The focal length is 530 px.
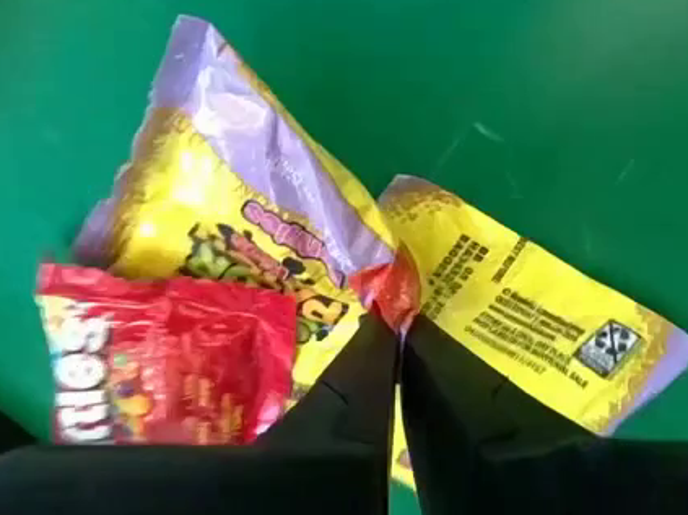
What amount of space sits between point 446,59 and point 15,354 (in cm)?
15.1

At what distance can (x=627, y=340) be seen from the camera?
114 millimetres

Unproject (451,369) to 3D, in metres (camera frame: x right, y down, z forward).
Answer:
(0.016, 0.017, 0.078)

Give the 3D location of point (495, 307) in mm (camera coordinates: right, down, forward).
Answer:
(33, 11, 115)

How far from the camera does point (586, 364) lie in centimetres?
11.8

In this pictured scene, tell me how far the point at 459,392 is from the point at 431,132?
0.057 metres

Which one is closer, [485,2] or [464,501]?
[464,501]

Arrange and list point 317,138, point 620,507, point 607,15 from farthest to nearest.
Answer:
point 317,138, point 607,15, point 620,507

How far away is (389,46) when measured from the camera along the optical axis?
10.2cm

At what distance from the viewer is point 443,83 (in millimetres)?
103

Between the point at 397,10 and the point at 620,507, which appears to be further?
the point at 397,10

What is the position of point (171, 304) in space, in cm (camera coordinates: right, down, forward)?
(-3.5, 1.0, 10.7)

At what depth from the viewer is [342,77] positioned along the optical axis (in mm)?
106

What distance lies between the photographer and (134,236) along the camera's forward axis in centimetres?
11.2

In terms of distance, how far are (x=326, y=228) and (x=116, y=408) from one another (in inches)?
2.29

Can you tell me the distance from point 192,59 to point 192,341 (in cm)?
5.6

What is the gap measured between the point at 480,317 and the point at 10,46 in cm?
12.1

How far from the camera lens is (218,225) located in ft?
0.353

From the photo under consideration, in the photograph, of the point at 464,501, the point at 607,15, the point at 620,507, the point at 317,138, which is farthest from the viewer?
the point at 317,138

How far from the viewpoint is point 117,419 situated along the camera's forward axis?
111 millimetres

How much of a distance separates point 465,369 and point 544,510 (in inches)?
1.35

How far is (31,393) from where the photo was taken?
0.167 meters

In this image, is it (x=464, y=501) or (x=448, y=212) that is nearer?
(x=464, y=501)
